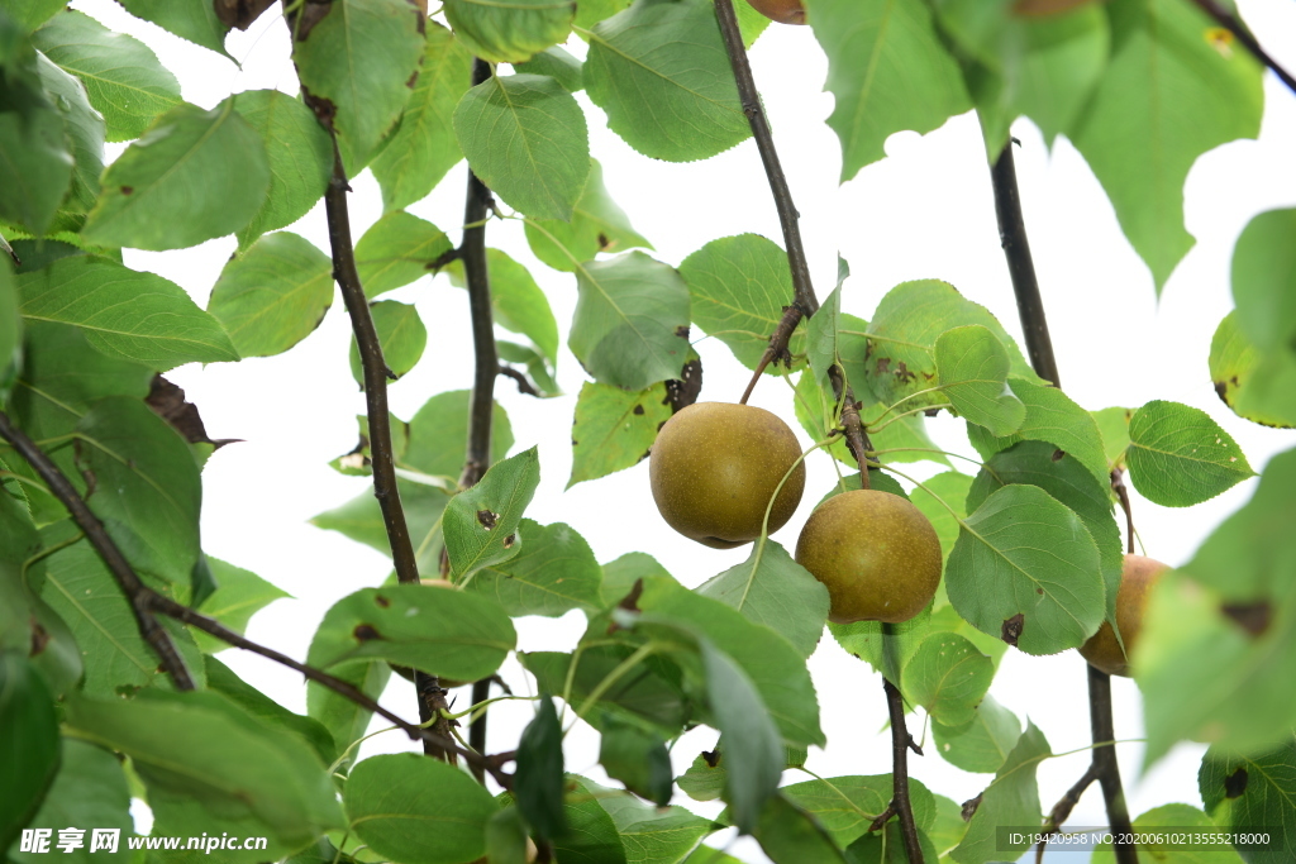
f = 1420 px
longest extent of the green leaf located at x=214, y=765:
9 centimeters
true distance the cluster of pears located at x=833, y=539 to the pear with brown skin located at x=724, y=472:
6 centimeters
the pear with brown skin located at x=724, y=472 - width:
7 centimeters
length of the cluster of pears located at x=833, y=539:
15 centimeters
